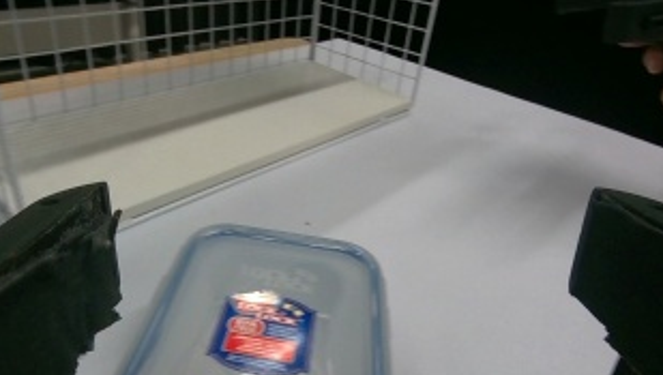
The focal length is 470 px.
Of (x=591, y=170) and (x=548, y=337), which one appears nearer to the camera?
(x=548, y=337)

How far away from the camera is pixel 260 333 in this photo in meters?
0.174

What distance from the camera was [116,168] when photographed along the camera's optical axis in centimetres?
32.4

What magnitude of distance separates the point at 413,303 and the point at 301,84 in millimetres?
315

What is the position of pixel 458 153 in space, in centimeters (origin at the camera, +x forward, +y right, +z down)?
(45.4, 12.0, -3.3)

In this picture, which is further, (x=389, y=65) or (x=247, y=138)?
(x=389, y=65)

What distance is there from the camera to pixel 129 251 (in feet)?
0.903

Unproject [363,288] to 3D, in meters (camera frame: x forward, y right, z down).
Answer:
(0.205, 0.014, 0.044)

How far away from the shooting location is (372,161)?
0.417 m

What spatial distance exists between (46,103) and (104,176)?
14.8cm

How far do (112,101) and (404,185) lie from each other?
27.6 centimetres

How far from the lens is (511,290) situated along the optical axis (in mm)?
296

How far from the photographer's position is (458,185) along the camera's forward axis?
400mm

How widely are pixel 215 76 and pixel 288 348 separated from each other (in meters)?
0.410

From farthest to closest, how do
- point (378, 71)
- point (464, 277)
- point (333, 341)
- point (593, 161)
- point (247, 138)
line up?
1. point (378, 71)
2. point (593, 161)
3. point (247, 138)
4. point (464, 277)
5. point (333, 341)

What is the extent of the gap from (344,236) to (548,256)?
0.469 ft

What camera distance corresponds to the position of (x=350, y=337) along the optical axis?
179mm

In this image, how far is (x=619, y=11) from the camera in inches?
11.39

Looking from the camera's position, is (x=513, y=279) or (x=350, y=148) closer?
(x=513, y=279)

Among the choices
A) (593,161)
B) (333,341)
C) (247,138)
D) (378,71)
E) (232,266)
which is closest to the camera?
(333,341)

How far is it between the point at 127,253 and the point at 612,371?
10.84 inches

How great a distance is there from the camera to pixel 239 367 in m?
0.160

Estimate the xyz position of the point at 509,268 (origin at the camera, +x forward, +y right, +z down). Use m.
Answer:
(0.314, 0.116, 0.054)
